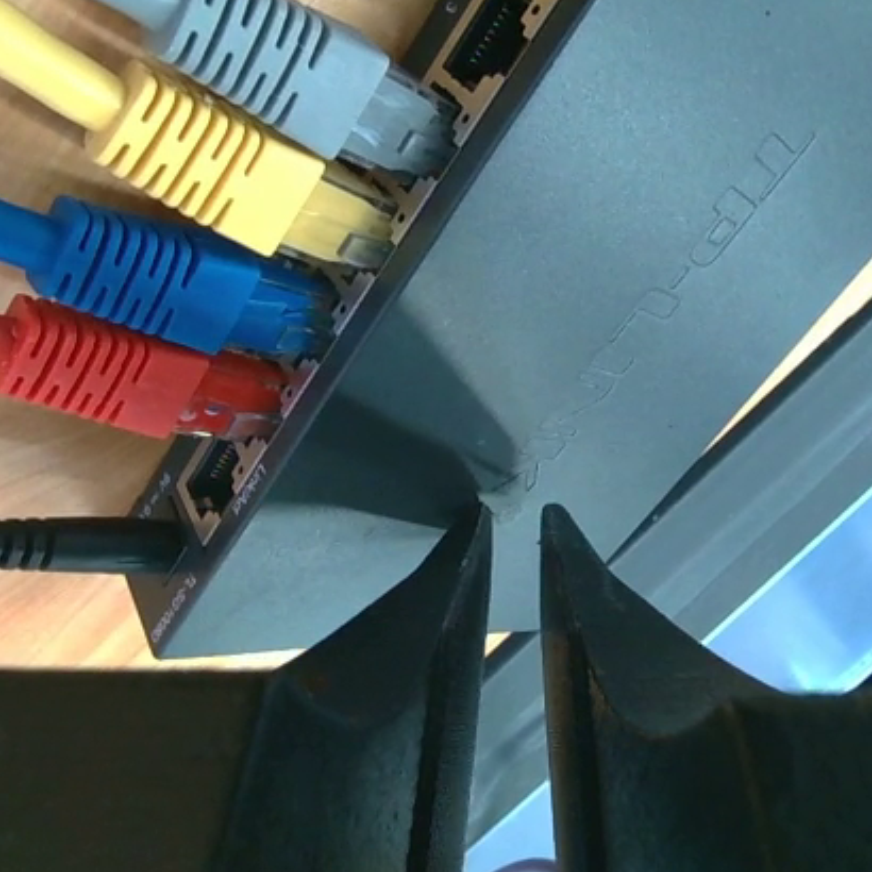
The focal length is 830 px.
Must the jaws be moved left so they line up with the yellow plug at x=196, y=156? Reply YES or NO.
YES.
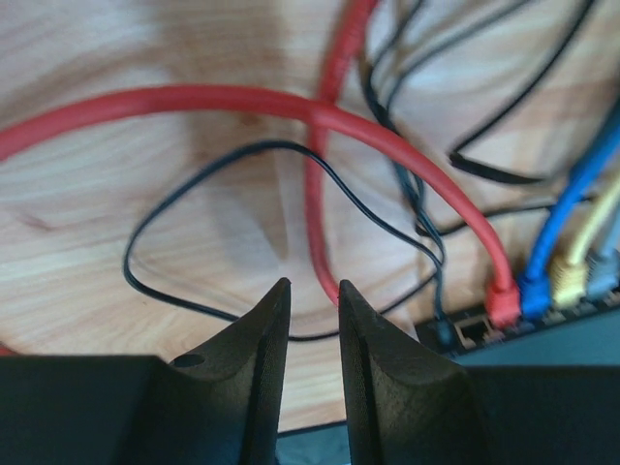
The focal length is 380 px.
Must the jaws be moved left so they line up with the yellow plug at x=569, y=278? Reply YES or NO.
NO.
